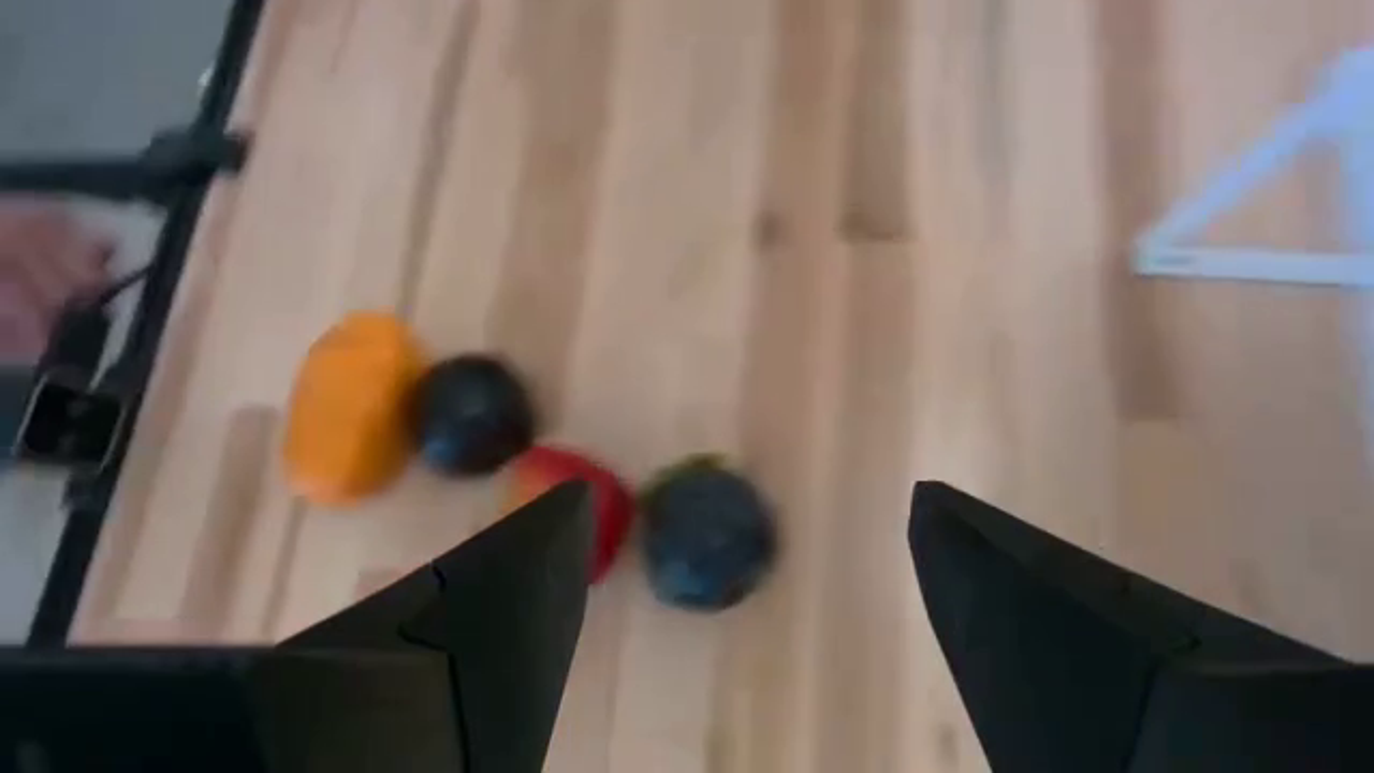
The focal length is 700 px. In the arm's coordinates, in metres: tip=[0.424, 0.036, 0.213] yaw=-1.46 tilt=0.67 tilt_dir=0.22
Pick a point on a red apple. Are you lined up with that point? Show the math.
Red apple: pixel (550, 464)
Spot straight below the gripper: (753, 565)
Error right in the image ~ -0.085 m
Error up in the image ~ 0.042 m
Image right, in the arm's axes = (cos(yaw), sin(yaw)) = (cos(-1.46), sin(-1.46)) = (0.111, -0.994)
Image up, in the arm's axes = (-sin(yaw), cos(yaw)) = (0.994, 0.111)
Move = error right * image right + error up * image up = -0.085 * (0.111, -0.994) + 0.042 * (0.994, 0.111) = (0.032, 0.089) m
Goal = tip + move = (0.424, 0.036) + (0.032, 0.089) = (0.456, 0.125) m
Distance to move = sqrt(0.032**2 + 0.089**2) = 0.095 m
Lined up (within 0.02 m)? 0.095 >= 0.02, so no
